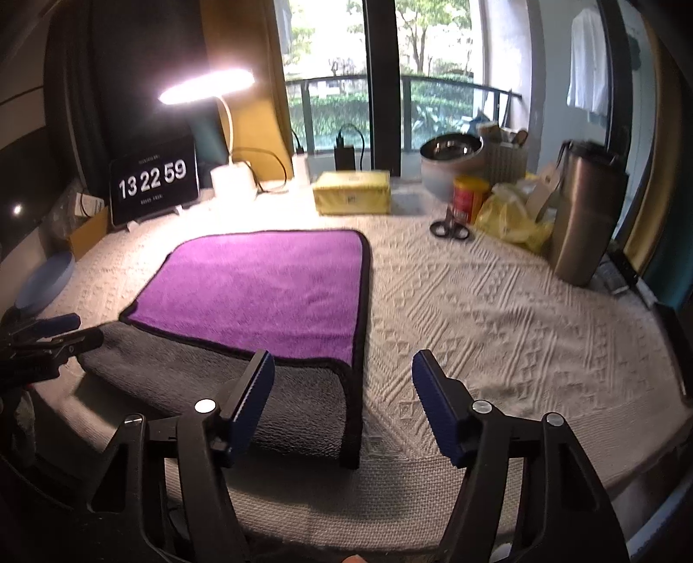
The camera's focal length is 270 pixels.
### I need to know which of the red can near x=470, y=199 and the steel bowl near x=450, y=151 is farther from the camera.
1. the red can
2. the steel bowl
2. the steel bowl

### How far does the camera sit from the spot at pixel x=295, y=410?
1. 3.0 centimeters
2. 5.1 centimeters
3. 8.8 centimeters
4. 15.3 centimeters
4. 15.3 centimeters

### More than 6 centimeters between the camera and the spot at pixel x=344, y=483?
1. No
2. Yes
2. Yes

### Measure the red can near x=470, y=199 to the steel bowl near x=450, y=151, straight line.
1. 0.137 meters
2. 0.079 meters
1. 0.137 meters

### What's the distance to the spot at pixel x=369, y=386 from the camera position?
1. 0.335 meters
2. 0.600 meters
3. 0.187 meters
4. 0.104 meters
3. 0.187 meters

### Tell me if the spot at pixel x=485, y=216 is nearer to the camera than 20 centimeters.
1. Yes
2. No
2. No

